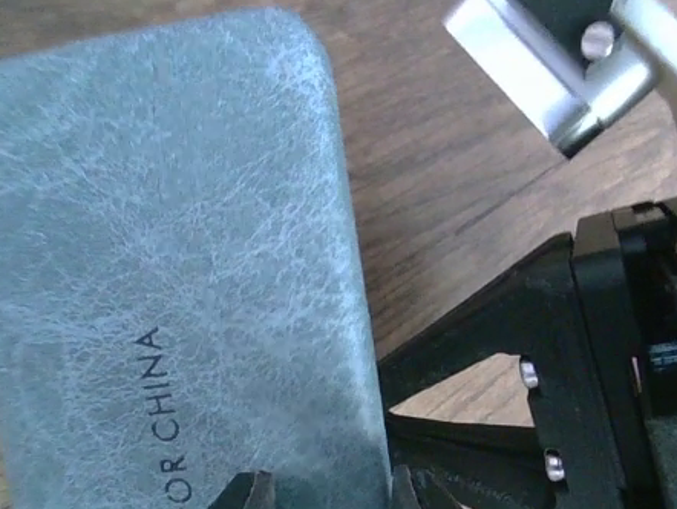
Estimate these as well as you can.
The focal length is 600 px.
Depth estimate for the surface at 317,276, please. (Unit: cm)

About 9.3 cm.

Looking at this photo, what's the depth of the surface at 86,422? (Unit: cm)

About 9.6 cm.

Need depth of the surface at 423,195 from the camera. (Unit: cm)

About 19.1 cm.

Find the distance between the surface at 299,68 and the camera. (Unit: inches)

About 3.6 in.

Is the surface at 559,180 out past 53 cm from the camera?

No.

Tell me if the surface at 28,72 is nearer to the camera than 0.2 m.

Yes.

